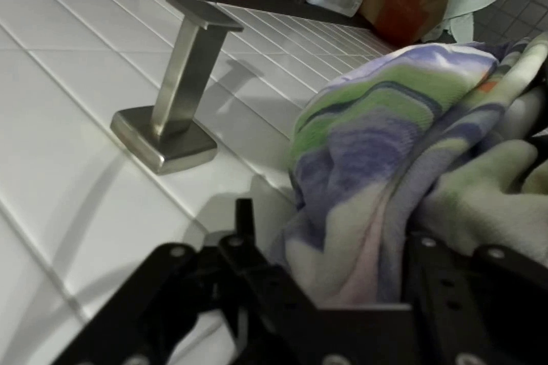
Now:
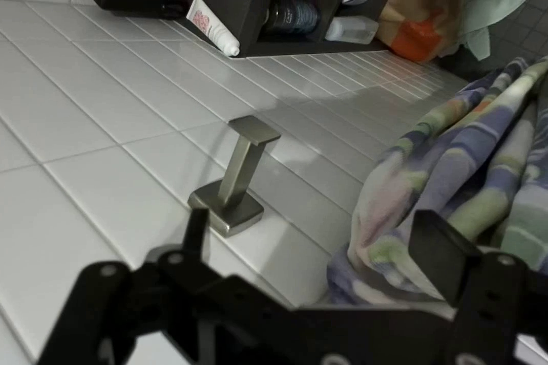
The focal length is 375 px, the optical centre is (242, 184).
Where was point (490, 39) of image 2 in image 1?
[474, 26]
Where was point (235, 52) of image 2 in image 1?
out of view
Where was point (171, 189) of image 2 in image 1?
[90, 109]
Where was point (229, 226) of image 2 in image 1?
[164, 158]
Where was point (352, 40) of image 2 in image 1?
[334, 8]
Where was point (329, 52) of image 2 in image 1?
[310, 19]
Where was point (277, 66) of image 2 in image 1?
[253, 19]
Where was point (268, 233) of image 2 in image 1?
[220, 176]
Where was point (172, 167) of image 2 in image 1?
[98, 86]
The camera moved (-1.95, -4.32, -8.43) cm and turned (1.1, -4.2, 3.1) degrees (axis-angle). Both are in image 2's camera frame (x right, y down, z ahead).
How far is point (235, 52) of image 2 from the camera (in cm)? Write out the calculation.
Same point in image 1: out of view, so can't triangulate
Depth by eye ≈ 64.2 cm
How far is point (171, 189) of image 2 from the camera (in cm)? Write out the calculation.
Same point in image 1: (90, 109)
Lens distortion: small
With the camera's turn undone = (90, 109) rotated by (-1.1, 4.2, -3.1) degrees = (118, 126)
Shift in y = 126 - 189 = -63 px
Pixels from centre = 126 - 184 = -58 px
Depth = (focal length * move down - pixels from centre * move ahead) / shift = (375 * (-4.32) - (-58) * (-8.43)) / (-63) = (-1620 - 488.94) / (-63) = -2108.94 / (-63) = 33.5 cm
